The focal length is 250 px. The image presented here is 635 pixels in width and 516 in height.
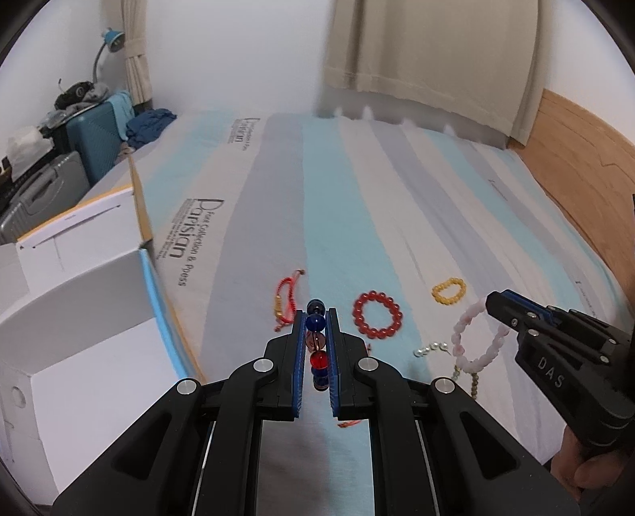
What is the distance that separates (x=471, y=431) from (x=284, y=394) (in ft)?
0.189

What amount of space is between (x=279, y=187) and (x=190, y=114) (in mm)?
768

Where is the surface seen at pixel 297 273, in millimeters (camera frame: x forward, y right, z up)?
(381, -31, -24)

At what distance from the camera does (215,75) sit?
2.677 ft

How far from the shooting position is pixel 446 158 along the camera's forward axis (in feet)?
2.847

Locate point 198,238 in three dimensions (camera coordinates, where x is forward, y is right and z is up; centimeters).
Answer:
(41.9, -22.0, 3.7)

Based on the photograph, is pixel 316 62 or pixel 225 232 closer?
pixel 225 232

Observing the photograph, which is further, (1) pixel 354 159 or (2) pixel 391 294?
(1) pixel 354 159

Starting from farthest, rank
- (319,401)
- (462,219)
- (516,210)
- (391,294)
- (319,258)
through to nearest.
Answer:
(516,210) > (462,219) > (319,258) > (391,294) > (319,401)

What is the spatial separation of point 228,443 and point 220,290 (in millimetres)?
321

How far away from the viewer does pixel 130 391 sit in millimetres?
205

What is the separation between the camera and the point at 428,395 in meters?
0.063

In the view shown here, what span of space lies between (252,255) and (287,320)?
0.466ft

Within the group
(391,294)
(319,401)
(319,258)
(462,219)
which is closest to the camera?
(319,401)

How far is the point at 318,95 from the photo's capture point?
37.54 inches

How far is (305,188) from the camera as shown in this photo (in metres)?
0.580

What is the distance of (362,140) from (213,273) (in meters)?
0.760

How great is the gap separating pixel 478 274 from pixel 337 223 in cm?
31.0

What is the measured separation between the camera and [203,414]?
58 mm

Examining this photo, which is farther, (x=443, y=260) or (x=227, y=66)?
(x=227, y=66)

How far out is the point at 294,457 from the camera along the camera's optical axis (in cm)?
19.7

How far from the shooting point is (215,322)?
0.981 feet

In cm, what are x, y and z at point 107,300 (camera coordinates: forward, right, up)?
(22.1, -26.0, -5.3)
